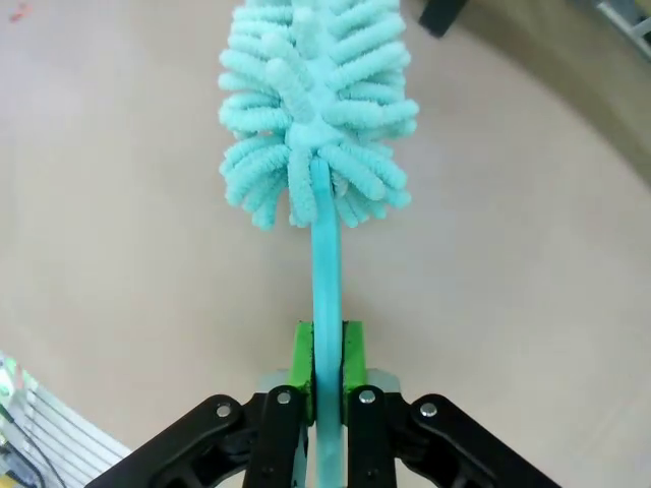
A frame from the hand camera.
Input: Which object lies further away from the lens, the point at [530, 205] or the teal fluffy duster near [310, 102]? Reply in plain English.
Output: That would be the point at [530, 205].
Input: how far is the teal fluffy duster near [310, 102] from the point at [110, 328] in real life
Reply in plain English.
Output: Estimated: 24.8 centimetres.
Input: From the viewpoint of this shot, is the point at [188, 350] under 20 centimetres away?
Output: No.
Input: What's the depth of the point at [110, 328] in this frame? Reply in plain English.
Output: Estimated at 25.7 centimetres.
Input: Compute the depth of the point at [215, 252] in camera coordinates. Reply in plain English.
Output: About 25.4 centimetres.
